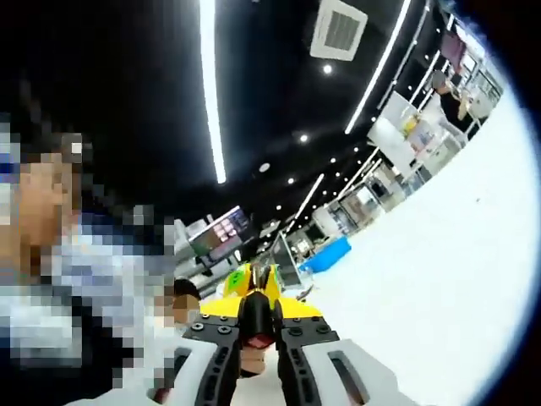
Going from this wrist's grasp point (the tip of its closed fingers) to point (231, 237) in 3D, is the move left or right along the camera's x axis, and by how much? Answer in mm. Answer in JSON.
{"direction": "left", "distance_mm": 341}

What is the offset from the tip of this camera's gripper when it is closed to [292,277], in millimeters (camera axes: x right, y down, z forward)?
(116, 242, 642)

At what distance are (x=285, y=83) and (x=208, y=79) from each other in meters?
1.416

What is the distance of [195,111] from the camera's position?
6.567ft

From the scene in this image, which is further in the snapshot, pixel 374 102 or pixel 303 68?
pixel 374 102

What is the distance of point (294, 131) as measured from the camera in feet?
10.908

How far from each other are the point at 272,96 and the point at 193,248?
2472 mm

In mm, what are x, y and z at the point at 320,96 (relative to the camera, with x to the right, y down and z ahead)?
(1078, -2218, 2740)

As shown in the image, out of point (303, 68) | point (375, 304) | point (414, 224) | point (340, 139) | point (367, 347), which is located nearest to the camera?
point (367, 347)

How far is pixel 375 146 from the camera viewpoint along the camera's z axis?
478.8 centimetres

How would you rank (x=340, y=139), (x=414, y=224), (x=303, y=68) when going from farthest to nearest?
(x=340, y=139) → (x=303, y=68) → (x=414, y=224)

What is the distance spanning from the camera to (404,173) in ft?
12.537

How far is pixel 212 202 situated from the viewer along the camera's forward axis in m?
3.907

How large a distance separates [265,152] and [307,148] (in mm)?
1179

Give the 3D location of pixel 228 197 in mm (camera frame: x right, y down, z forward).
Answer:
(-817, -348, 4056)

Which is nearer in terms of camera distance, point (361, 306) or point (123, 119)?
point (361, 306)

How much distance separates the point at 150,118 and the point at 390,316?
262.2cm

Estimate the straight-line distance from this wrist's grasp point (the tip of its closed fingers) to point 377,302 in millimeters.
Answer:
219

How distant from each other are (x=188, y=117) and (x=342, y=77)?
2902 mm

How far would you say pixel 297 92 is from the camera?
2.506 m

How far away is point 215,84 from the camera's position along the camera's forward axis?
1481 millimetres

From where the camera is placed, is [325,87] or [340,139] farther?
[340,139]

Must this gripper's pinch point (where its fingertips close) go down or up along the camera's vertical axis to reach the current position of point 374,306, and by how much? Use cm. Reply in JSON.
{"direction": "down", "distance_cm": 9.6}

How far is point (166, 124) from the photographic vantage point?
1.924m

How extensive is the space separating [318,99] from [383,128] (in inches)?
103.43

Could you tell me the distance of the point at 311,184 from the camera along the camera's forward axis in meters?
5.540

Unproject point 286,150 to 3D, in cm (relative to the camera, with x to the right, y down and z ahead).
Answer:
(48.0, -136.0, 370.0)
